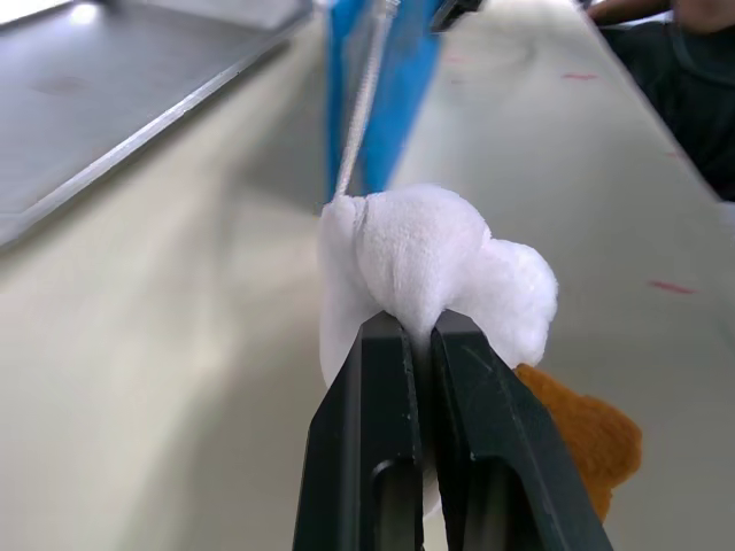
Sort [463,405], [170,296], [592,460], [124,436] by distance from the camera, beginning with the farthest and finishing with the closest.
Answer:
[170,296] > [124,436] > [592,460] > [463,405]

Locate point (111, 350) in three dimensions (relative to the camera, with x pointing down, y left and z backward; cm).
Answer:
(2.4, 8.2, -14.2)

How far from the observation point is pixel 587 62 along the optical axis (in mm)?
325

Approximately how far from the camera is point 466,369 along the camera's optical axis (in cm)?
6.8

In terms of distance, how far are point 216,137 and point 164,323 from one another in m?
0.114

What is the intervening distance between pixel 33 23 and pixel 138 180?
0.224 m

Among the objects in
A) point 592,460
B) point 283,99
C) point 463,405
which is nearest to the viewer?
point 463,405

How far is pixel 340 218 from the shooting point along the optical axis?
9.9 centimetres

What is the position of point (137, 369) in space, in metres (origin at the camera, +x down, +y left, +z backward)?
(0.029, 0.072, -0.138)

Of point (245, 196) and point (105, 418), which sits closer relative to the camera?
point (105, 418)

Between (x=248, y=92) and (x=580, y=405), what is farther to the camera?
(x=248, y=92)

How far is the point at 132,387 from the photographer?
13.4 cm

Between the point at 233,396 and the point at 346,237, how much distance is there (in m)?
0.067

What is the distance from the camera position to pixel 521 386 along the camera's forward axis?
68 millimetres

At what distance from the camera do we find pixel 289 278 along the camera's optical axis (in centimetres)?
16.6

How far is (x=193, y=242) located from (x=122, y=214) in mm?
36

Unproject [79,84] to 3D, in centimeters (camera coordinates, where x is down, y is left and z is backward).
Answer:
(-11.5, 17.5, -26.6)

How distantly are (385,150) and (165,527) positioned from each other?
0.153m

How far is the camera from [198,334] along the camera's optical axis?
14.8cm

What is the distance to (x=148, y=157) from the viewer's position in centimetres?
20.9

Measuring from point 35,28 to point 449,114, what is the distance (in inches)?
11.83

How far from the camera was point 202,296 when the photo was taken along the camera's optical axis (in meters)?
0.158

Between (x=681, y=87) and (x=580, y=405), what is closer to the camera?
(x=580, y=405)
